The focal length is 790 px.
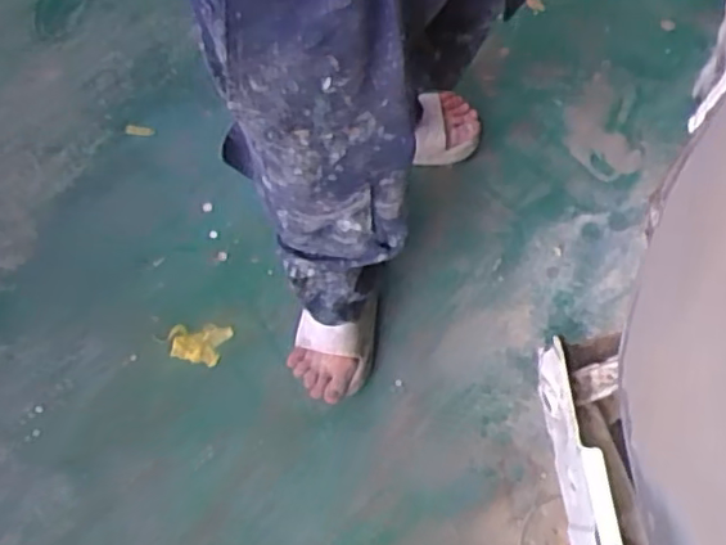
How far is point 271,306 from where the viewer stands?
1.240 metres

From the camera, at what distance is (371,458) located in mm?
1174

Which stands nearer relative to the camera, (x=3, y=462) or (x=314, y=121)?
(x=314, y=121)

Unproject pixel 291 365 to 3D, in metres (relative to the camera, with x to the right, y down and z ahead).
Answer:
(-0.107, 0.138, 1.171)

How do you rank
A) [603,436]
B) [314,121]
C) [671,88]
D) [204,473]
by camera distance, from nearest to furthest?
1. [314,121]
2. [603,436]
3. [204,473]
4. [671,88]

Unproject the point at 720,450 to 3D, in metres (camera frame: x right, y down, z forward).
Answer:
(0.132, 0.066, 0.292)

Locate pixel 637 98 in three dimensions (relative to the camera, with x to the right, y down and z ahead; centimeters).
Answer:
(45.2, -28.6, 129.6)

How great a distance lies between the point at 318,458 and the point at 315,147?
0.668 meters

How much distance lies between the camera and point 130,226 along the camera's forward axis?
1250 millimetres

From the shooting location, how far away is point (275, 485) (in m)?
1.153

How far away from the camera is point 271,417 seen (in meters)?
1.173

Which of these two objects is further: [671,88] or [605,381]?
[671,88]

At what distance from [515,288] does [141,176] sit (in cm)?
62.8

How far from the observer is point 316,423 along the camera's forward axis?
1.179m

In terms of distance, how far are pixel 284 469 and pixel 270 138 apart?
682 mm

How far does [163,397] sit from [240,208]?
0.322 metres

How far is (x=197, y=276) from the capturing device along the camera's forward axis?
4.066 ft

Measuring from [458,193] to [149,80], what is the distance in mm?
538

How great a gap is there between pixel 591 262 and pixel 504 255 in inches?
5.43

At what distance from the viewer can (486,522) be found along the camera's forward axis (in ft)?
3.769

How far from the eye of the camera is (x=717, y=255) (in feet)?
0.956

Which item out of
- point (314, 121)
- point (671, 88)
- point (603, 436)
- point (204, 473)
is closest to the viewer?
point (314, 121)
